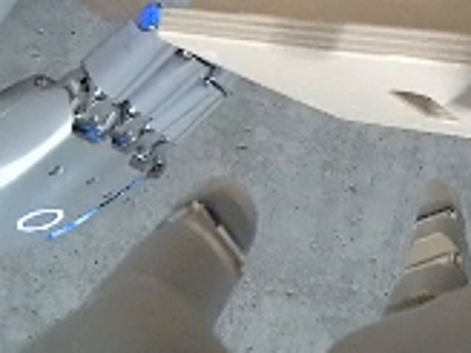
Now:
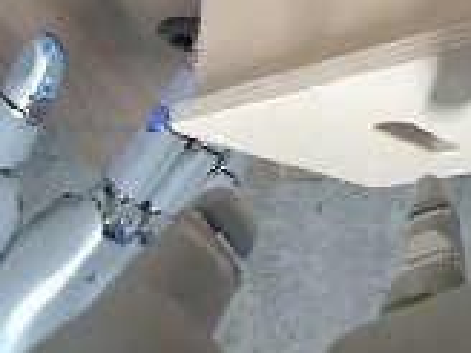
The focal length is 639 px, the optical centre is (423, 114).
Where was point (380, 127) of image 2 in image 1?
[389, 92]
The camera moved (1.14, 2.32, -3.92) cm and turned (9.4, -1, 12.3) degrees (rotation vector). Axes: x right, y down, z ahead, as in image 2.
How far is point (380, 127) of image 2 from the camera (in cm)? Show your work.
In image 1: (389, 92)
Lens distortion: small
With the camera's turn undone = (389, 92) rotated by (-9.4, 1, -12.3) degrees = (407, 203)
Shift in y = 203 - 127 = 76 px
Pixels from centre = 203 - 114 = 89 px
Depth = (focal length * move down - pixels from centre * move ahead) / shift = (639 * 2.32 - 89 * (-3.92)) / 76 = (1482.48 - (-348.88)) / 76 = 1831.36 / 76 = 24.1 cm
